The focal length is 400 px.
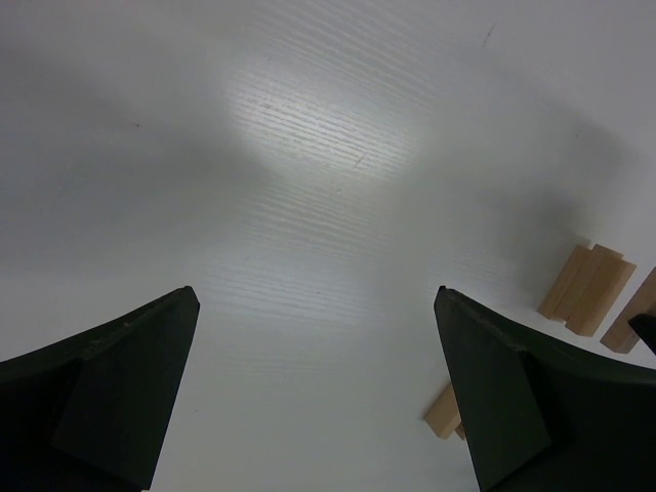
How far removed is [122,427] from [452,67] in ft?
0.822

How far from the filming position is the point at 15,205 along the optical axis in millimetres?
190

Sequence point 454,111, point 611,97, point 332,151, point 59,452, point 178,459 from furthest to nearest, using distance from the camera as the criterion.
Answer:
1. point 611,97
2. point 178,459
3. point 454,111
4. point 332,151
5. point 59,452

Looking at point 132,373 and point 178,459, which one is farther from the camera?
point 178,459

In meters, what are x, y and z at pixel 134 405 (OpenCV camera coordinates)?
(-0.051, 0.041, 0.102)

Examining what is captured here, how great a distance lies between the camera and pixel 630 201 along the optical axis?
374mm

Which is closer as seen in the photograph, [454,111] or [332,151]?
[332,151]

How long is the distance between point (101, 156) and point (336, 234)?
0.459 ft

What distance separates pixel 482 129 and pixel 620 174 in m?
0.173

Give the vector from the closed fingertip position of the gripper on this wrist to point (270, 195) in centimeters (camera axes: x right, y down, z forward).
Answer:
(-3.0, -4.9, 8.7)

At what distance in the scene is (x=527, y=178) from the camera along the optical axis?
31.1cm

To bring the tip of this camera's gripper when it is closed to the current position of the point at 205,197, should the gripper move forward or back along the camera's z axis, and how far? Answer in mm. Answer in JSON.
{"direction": "forward", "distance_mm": 73}

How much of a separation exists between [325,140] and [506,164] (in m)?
0.147

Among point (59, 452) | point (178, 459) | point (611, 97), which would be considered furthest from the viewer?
point (611, 97)

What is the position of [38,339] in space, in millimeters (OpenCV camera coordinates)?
(-162, 51, 219)

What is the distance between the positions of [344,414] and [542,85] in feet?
0.973

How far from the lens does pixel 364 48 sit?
222 mm

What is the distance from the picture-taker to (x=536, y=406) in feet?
0.249

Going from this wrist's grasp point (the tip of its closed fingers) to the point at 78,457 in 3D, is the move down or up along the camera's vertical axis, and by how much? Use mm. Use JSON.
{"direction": "down", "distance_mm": 24}

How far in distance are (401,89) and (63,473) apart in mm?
234

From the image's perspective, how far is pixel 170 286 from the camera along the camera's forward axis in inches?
9.27

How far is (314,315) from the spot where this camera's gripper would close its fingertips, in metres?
0.139

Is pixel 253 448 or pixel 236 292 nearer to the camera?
pixel 236 292

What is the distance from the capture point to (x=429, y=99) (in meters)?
0.251

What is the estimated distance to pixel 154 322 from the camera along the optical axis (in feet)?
0.372

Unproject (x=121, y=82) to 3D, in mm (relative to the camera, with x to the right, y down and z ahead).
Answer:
(-98, -77, 186)

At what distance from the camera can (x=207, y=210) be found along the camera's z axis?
226 mm
